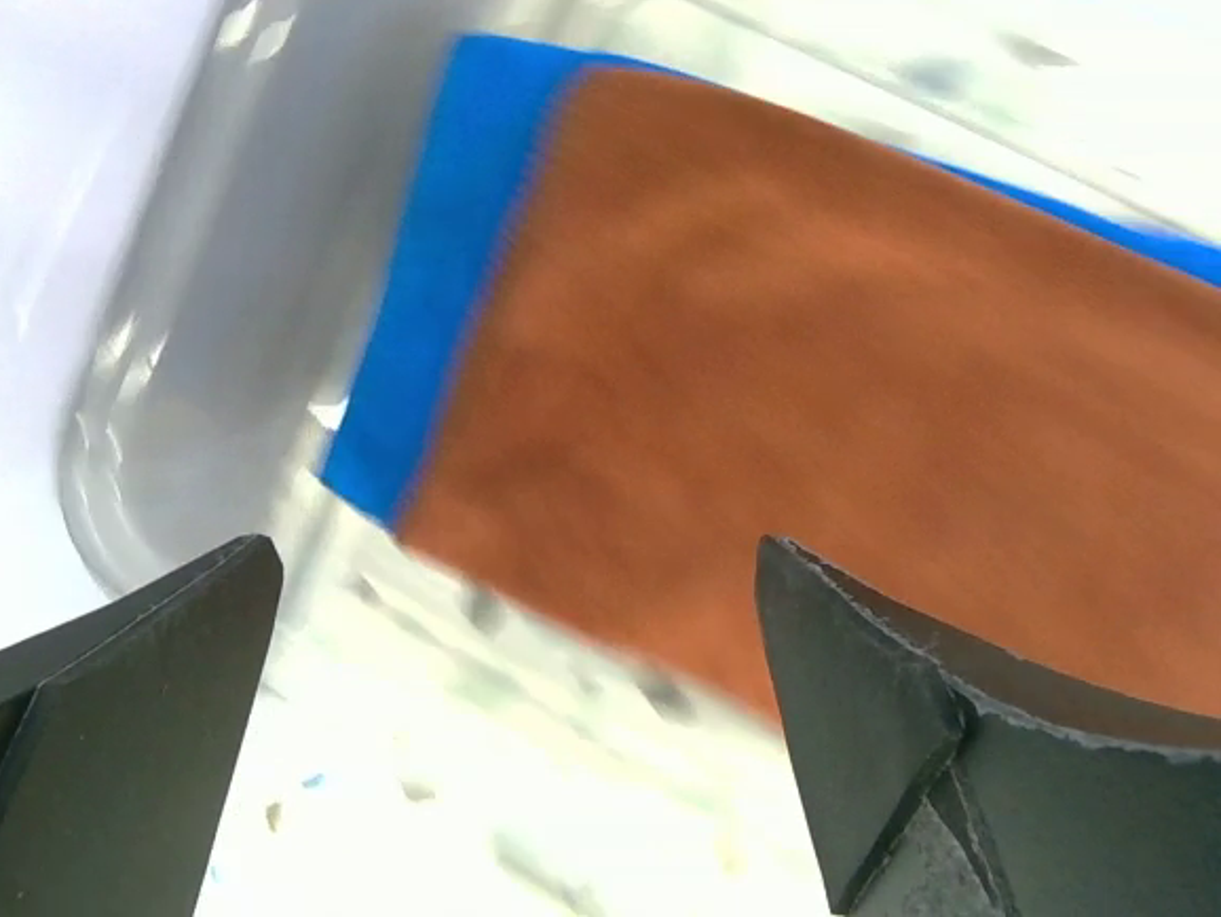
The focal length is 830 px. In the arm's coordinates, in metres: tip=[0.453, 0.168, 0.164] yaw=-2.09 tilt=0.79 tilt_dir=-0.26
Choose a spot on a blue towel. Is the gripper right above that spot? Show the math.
Blue towel: at (505, 87)
Spot straight below the gripper: (615, 464)
Gap right in the picture ≈ -0.037 m
Gap up in the picture ≈ 0.117 m
Picture right, in the arm's axes = (cos(yaw), sin(yaw)) = (cos(-2.09), sin(-2.09)) = (-0.496, -0.868)
Picture up, in the arm's axes = (-sin(yaw), cos(yaw)) = (0.868, -0.496)
Move = gap right * picture right + gap up * picture up = -0.037 * (-0.496, -0.868) + 0.117 * (0.868, -0.496) = (0.120, -0.026) m
Goal = tip + move = (0.453, 0.168) + (0.120, -0.026) = (0.573, 0.142) m
Length of the move = sqrt(0.120^2 + (-0.026)^2) = 0.123 m
Lined up (within 0.02 m)? 0.123 >= 0.02, so no
